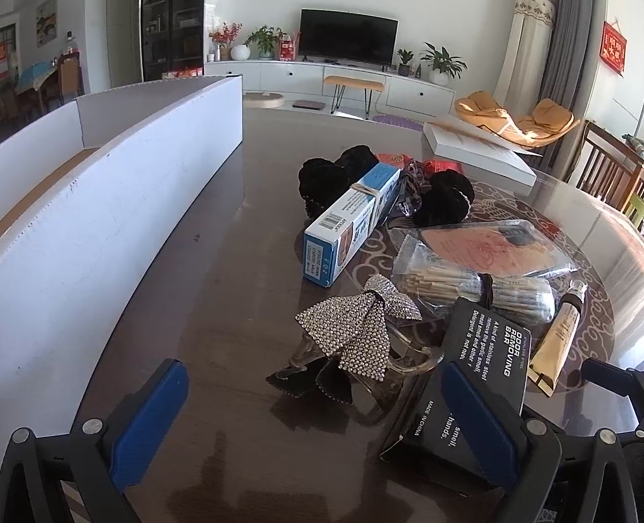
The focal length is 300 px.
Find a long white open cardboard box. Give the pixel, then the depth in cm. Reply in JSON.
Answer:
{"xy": [91, 239], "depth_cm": 13.4}

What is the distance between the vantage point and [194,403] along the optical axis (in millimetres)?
142

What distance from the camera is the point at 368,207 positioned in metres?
0.229

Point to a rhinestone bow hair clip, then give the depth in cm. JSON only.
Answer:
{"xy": [360, 322], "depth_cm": 12.9}

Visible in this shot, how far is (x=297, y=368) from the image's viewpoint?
0.137 meters

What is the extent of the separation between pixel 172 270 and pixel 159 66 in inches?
138.39

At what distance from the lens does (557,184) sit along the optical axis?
0.511 metres

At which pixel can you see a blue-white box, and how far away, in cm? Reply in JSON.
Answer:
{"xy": [350, 225], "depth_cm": 20.4}

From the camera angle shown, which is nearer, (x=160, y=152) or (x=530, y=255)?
(x=160, y=152)

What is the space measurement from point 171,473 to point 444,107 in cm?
305.3

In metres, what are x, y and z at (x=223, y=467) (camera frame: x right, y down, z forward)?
(-0.049, 0.102, 0.118)

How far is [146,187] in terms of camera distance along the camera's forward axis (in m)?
0.188

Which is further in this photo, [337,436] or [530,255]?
[530,255]

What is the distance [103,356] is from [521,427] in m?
0.217

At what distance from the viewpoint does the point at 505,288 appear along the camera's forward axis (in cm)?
18.6

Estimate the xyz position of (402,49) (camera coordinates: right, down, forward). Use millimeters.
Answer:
(766, -1995, 2244)

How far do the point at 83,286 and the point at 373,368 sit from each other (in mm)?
159

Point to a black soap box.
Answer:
[482, 373]

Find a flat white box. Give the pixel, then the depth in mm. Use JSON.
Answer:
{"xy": [478, 154], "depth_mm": 444}

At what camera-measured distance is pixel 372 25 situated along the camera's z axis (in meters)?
2.128

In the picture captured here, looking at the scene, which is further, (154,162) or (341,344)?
(154,162)

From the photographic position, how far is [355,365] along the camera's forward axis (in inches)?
4.72
